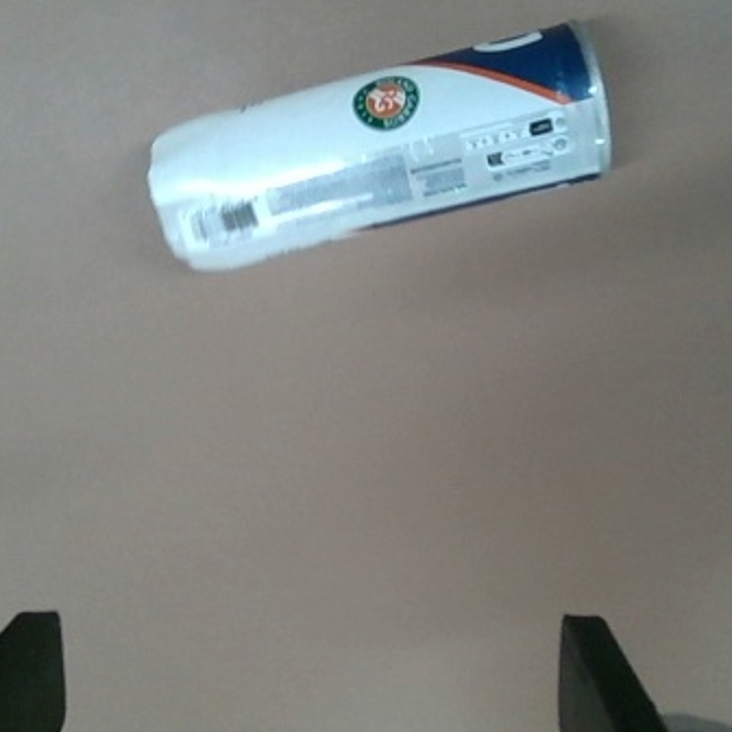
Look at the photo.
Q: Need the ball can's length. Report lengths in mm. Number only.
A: 210
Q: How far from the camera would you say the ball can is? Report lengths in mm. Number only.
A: 381
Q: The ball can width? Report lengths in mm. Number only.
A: 70
